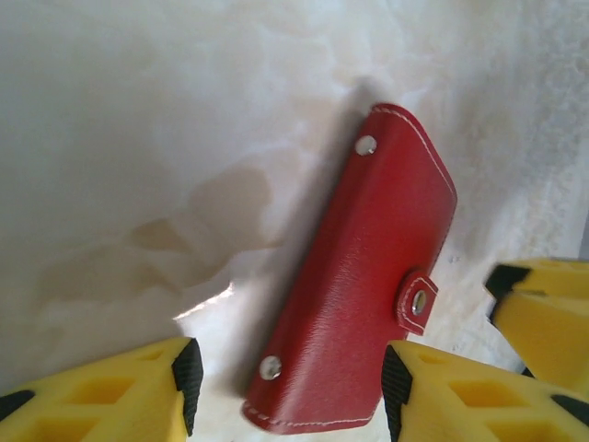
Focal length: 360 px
<question>Is rightward gripper motion going to take it away from the red wallet?</question>
<answer>no</answer>
<question>In the photo, does the small metal stud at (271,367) lie right or left of the red wallet?</question>
<answer>left</answer>
<question>Answer up or down. In the frame, which way is the red wallet from the small metal stud?</question>
<answer>up</answer>
